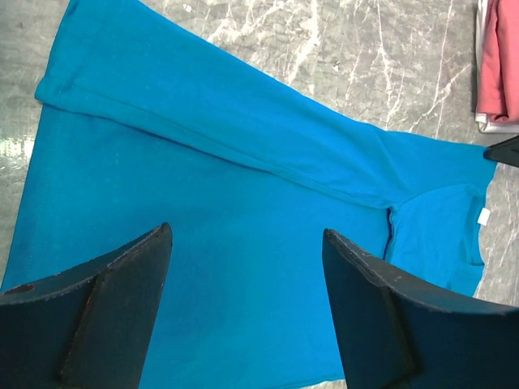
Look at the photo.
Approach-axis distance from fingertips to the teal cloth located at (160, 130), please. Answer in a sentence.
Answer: Moving straight along its axis, the tool tip reaches the level of the teal cloth located at (160, 130) after 0.130 m.
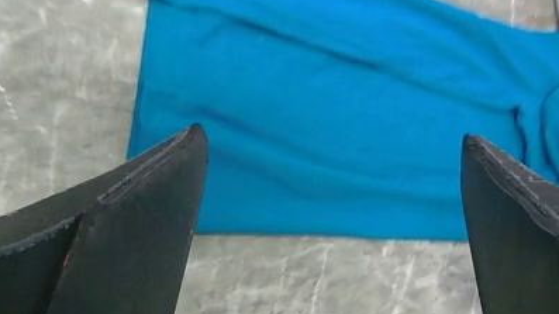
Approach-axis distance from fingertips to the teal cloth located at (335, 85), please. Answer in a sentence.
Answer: Moving straight along its axis, the tool tip reaches the level of the teal cloth located at (335, 85) after 0.197 m.
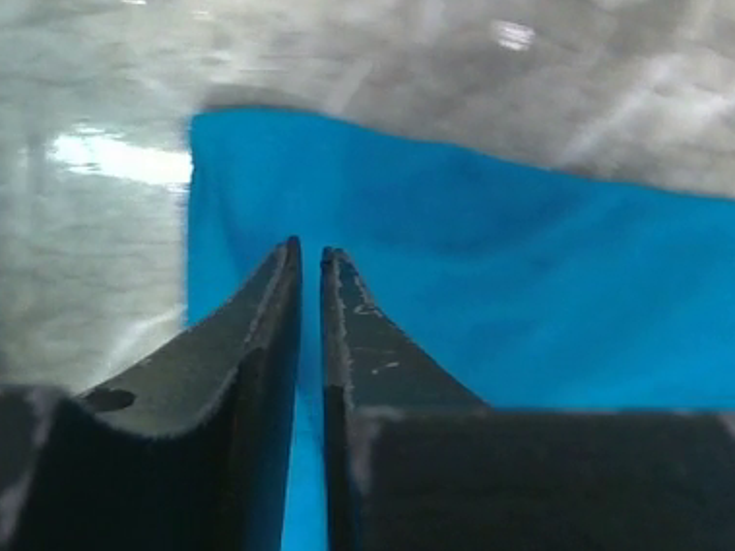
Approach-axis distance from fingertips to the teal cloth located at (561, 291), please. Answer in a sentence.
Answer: Moving straight along its axis, the tool tip reaches the level of the teal cloth located at (561, 291) after 0.016 m.
